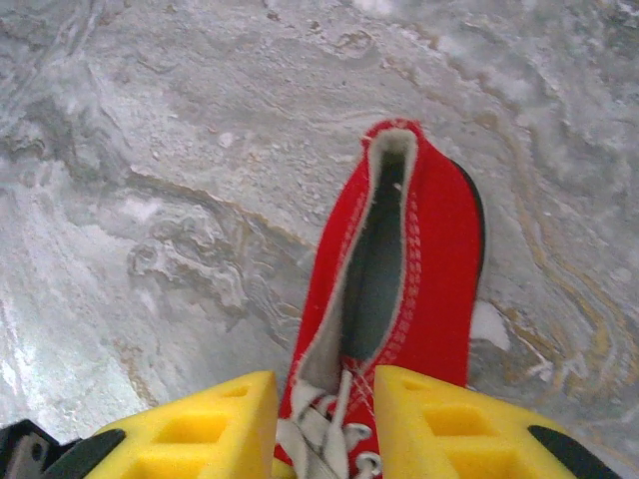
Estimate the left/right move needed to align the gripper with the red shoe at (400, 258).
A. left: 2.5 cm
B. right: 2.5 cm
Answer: B
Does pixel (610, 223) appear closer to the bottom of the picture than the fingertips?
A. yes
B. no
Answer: B
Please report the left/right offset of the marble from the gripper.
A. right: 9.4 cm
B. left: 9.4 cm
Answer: B
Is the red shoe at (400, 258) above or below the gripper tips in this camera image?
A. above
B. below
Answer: A
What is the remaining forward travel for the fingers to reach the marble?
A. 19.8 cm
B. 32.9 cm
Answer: A
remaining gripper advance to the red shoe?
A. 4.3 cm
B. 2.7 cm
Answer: A
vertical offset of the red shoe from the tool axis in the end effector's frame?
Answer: up: 1.2 cm
